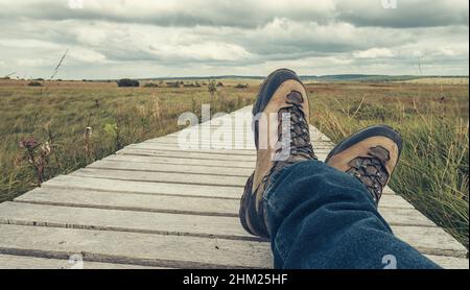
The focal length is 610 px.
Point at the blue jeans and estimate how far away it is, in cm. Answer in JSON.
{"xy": [330, 223], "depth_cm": 86.7}
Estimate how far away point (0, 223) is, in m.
1.097
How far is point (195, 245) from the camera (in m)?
1.026
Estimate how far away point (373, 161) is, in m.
1.180
